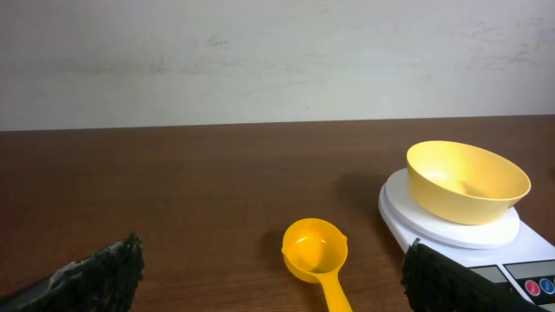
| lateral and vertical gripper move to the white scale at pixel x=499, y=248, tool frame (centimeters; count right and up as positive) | (23.1, -14.1) |
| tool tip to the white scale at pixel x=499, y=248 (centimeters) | 30.9 |
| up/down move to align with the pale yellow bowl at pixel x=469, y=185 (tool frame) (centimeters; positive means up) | -11.6 |
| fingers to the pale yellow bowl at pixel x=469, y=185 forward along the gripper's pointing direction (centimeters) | 23.2 |
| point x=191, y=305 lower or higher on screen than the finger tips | lower |
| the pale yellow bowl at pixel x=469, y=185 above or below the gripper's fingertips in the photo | above |
